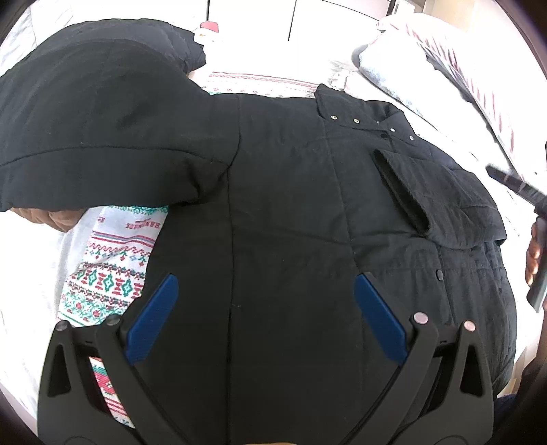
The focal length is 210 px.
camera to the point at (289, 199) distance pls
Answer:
20.9 cm
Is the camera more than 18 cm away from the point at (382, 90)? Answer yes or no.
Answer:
yes
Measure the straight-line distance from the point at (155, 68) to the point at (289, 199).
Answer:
21.2 cm
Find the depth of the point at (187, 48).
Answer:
23.5 cm
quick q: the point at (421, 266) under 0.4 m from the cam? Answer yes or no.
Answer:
yes
